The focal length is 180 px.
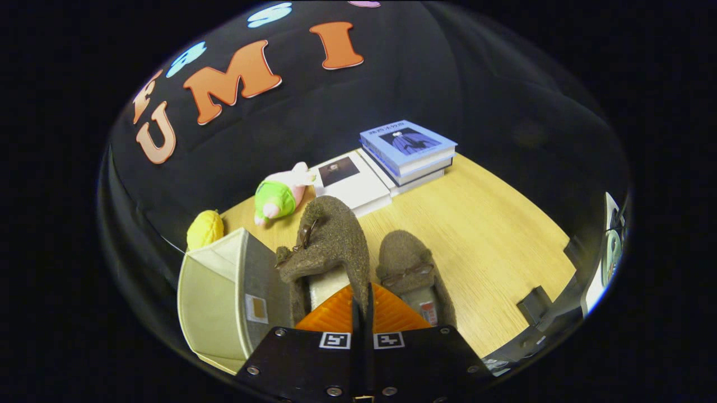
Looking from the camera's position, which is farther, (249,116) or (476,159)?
(476,159)

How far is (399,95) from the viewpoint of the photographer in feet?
2.02

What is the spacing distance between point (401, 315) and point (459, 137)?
94.3 centimetres

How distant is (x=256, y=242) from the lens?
0.748ft

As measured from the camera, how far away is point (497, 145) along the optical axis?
65.4cm

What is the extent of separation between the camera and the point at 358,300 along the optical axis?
4.30 inches

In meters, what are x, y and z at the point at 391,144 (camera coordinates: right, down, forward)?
(0.066, -0.178, 0.415)

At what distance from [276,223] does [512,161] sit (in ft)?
3.32

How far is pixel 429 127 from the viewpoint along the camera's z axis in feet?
2.41

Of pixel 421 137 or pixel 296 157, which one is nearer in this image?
pixel 421 137

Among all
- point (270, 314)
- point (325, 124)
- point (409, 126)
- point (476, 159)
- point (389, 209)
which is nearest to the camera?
point (270, 314)

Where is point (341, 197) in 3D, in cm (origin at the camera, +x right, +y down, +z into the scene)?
(-5.1, -3.1, 41.5)

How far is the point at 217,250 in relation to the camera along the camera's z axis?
0.22 meters

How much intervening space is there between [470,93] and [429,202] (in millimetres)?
710

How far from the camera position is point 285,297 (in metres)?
0.22

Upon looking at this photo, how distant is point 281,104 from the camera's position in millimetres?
509

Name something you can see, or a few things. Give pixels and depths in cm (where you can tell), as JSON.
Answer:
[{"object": "books", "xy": [406, 148], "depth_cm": 38.6}, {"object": "cream storage box", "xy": [216, 296]}, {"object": "wooden table", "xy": [493, 235], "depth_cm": 29.1}]

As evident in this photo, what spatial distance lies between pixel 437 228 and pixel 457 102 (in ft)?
2.45
